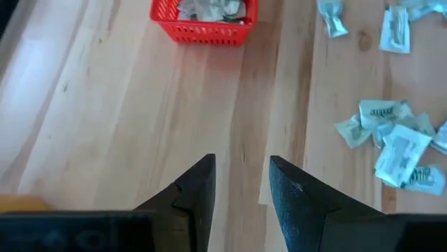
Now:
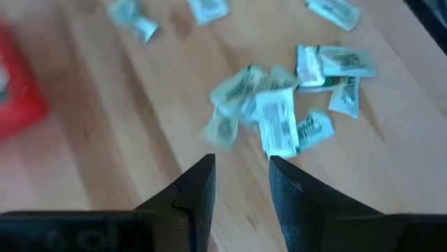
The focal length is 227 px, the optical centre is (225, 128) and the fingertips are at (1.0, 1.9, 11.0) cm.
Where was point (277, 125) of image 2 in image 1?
[398, 156]
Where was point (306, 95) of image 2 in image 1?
[436, 152]
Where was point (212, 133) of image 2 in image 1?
[343, 129]
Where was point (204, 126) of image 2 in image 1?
[340, 121]
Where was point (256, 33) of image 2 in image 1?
[425, 80]
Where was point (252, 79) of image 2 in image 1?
[400, 112]
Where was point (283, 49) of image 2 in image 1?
[438, 105]
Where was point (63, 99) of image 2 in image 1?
[253, 41]
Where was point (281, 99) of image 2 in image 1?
[415, 141]
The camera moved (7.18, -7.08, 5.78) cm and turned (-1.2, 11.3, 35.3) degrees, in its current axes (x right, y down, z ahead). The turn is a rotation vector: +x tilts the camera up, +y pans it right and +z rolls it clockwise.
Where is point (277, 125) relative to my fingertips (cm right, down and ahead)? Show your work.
Same point in image 1: (398, 156)
Lens distortion: small
With the camera's turn undone = (398, 156) rotated by (1.2, -11.3, -35.3) degrees = (324, 68)
Disparity in y = 68 - 125 = -57 px
Pixels from centre = 68 - 128 = -60 px
Depth = (focal length * move down - pixels from centre * move ahead) / disparity = (227 * (-7.08) - (-60) * 5.78) / (-57) = (-1607.16 - (-346.8)) / (-57) = -1260.36 / (-57) = 22.1 cm
Right of the camera = (x - centre x) * depth / focal length = (277 - 225) * 22.1 / 227 = 5.1 cm
Down from the camera = (y - centre y) * depth / focal length = (125 - 128) * 22.1 / 227 = -0.3 cm
Offset = (right, down, depth) - fingertips = (5.1, -0.3, 22.1) - (1.0, 1.9, 11.0) = (4.1, -2.2, 11.1) cm
Would closing now pinch that exact spot? no
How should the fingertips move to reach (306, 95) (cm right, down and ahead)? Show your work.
Same point in image 1: (436, 152)
Lens distortion: small
With the camera's turn undone = (436, 152) rotated by (1.2, -11.3, -35.3) degrees = (345, 47)
Disparity in y = 47 - 95 = -48 px
Pixels from centre = 47 - 128 = -81 px
Depth = (focal length * move down - pixels from centre * move ahead) / disparity = (227 * (-7.08) - (-81) * 5.78) / (-48) = (-1607.16 - (-468.18)) / (-48) = -1138.98 / (-48) = 23.7 cm
Right of the camera = (x - centre x) * depth / focal length = (306 - 225) * 23.7 / 227 = 8.5 cm
Down from the camera = (y - centre y) * depth / focal length = (95 - 128) * 23.7 / 227 = -3.4 cm
Offset = (right, down, depth) - fingertips = (8.5, -3.4, 23.7) - (1.0, 1.9, 11.0) = (7.5, -5.3, 12.7) cm
Would closing now pinch that exact spot? no
